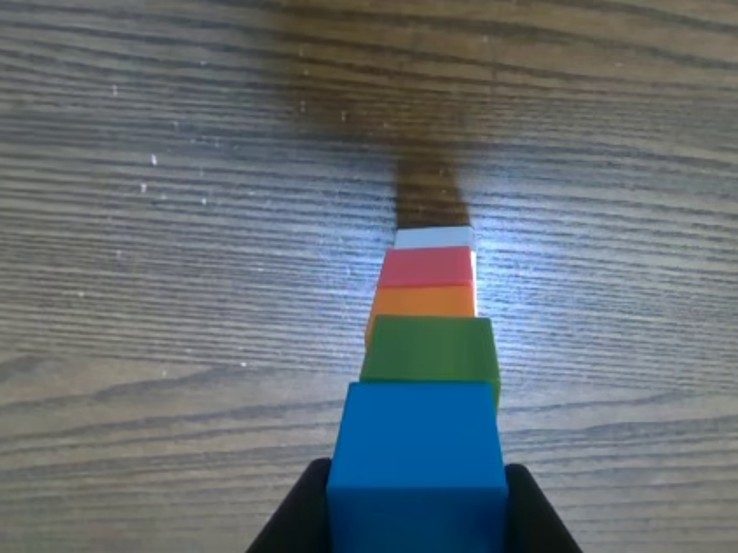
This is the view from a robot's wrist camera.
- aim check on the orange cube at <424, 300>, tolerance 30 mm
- Yep.
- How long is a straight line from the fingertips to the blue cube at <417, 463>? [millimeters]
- 17 mm in a straight line.
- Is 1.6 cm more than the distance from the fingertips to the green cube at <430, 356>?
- Nope.
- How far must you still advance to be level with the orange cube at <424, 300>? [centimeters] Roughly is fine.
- 5 cm more.
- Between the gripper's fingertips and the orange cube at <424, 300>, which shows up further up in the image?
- In the image, the orange cube at <424, 300> appears further up.
